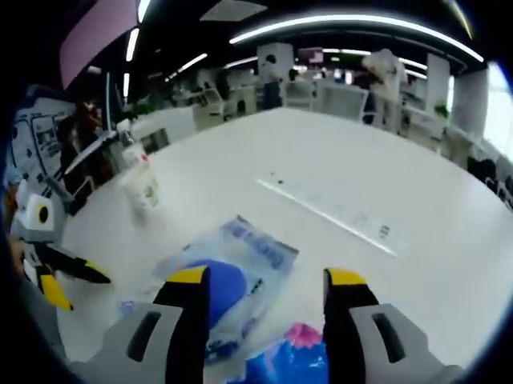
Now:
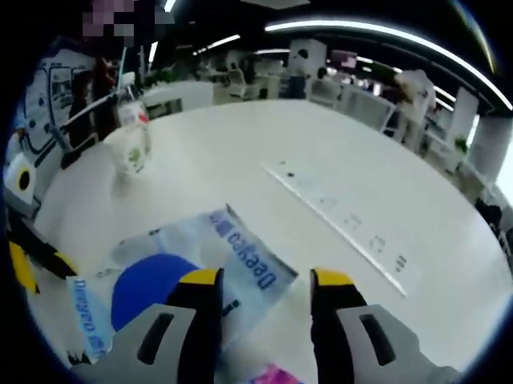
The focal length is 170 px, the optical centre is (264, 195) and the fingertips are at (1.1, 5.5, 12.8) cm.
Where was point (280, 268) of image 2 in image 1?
[286, 250]
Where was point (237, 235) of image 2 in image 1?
[250, 235]
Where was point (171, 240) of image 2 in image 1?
[201, 249]
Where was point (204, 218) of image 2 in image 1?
[222, 228]
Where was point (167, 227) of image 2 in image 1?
[194, 241]
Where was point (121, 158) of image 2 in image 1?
[138, 196]
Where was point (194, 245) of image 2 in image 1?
[219, 249]
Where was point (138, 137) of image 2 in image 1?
[149, 176]
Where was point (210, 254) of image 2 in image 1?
[233, 252]
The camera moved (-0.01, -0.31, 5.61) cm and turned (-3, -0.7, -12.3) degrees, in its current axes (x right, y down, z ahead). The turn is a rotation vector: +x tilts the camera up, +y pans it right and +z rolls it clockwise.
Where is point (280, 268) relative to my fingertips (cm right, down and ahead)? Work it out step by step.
Same point in image 1: (286, 250)
Lens distortion: too large to triangulate
Depth ≈ 12.3 cm
Right of the camera ≈ 1.2 cm
Down from the camera ≈ 5.8 cm
Offset = (right, down, depth) - fingertips = (1.2, 5.8, 12.3) - (1.1, 5.5, 12.8) = (0.1, 0.3, -0.5) cm
Between the fingers? yes
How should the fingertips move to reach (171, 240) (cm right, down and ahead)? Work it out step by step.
Same point in image 1: (201, 249)
Lens distortion: too large to triangulate
Depth ≈ 13.8 cm
Right of the camera ≈ -8.7 cm
Down from the camera ≈ 4.3 cm
Offset = (right, down, depth) - fingertips = (-8.7, 4.3, 13.8) - (1.1, 5.5, 12.8) = (-9.8, -1.2, 1.0) cm
Between the fingers? no
